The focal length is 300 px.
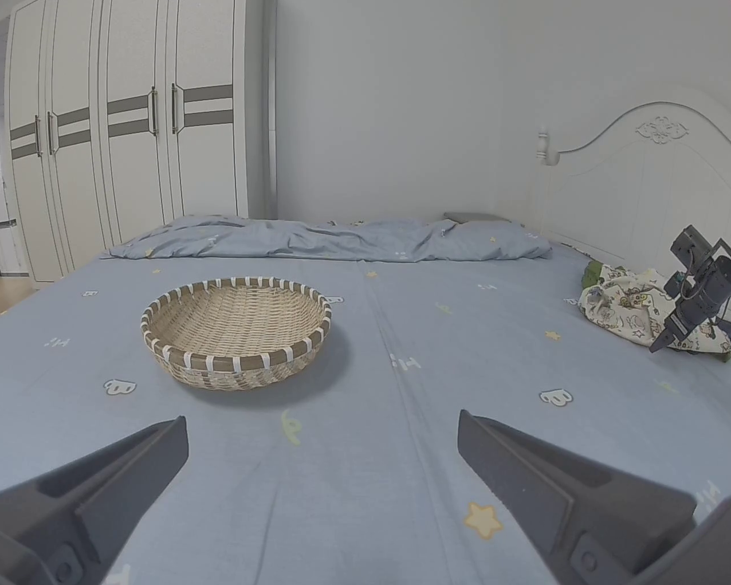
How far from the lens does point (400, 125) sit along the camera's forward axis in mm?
1744

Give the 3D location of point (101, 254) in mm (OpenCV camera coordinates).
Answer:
(-958, -130, 826)

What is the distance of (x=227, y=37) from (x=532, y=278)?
5.135 ft

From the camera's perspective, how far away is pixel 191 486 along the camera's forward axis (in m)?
0.224

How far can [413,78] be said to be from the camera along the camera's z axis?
5.344 ft

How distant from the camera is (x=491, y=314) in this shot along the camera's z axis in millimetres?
622

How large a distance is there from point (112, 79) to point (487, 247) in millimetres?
1857

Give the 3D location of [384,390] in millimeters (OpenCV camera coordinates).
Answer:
(26, 129, 389)

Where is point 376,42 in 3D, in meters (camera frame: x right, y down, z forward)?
(0.118, -1.540, 1.498)

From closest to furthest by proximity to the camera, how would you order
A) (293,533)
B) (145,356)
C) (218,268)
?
(293,533) < (145,356) < (218,268)

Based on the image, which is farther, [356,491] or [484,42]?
[484,42]

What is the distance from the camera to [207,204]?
1271 millimetres

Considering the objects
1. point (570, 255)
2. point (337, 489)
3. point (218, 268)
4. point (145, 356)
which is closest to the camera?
point (337, 489)

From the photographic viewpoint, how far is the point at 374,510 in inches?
9.28

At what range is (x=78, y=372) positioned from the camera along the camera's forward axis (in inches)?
12.39

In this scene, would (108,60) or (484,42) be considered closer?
(108,60)

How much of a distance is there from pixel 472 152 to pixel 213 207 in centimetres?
168.8

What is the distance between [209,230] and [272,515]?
0.946 meters

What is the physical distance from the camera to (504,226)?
47.19 inches

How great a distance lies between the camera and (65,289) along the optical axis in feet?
1.812

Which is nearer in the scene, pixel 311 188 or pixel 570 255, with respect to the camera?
pixel 570 255

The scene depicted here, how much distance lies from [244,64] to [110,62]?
719 millimetres

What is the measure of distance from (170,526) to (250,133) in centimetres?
154.0
